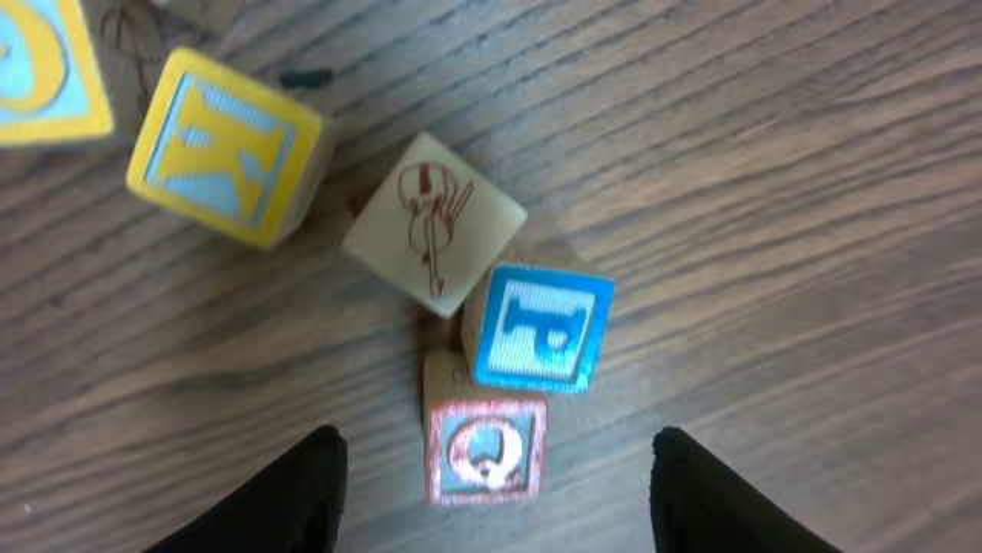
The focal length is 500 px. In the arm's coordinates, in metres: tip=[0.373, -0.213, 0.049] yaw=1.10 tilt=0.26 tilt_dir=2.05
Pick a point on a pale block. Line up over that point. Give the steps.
Pale block: pixel (485, 423)
Going straight down, the gripper lands at: (471, 386)
Offset right in the picture ~ 0.003 m
Offset up in the picture ~ -0.008 m
Picture right, in the arm's axes = (cos(yaw), sin(yaw)) = (cos(1.10), sin(1.10)) = (0.454, 0.891)
Picture up, in the arm's axes = (-sin(yaw), cos(yaw)) = (-0.891, 0.454)
Move = offset right * picture right + offset up * picture up = 0.003 * (0.454, 0.891) + (-0.008) * (-0.891, 0.454) = (0.008, -0.001) m
Goal = tip + move = (0.373, -0.213) + (0.008, -0.001) = (0.381, -0.214) m
Length of the move = sqrt(0.008**2 + (-0.001)**2) = 0.008 m
Lined up before the move (within 0.02 m)? 0.008 < 0.02, so yes
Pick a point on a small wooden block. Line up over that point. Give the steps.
Small wooden block: pixel (233, 152)
Going straight down, the gripper lands at: (471, 386)
Offset right in the picture ~ -0.047 m
Offset up in the picture ~ 0.056 m
Picture right, in the arm's axes = (cos(yaw), sin(yaw)) = (cos(1.10), sin(1.10)) = (0.454, 0.891)
Picture up, in the arm's axes = (-sin(yaw), cos(yaw)) = (-0.891, 0.454)
Move = offset right * picture right + offset up * picture up = -0.047 * (0.454, 0.891) + 0.056 * (-0.891, 0.454) = (-0.071, -0.016) m
Goal = tip + move = (0.373, -0.213) + (-0.071, -0.016) = (0.302, -0.229) m
Length of the move = sqrt((-0.071)**2 + (-0.016)**2) = 0.073 m
Lined up before the move (within 0.02 m)? 0.073 >= 0.02, so no
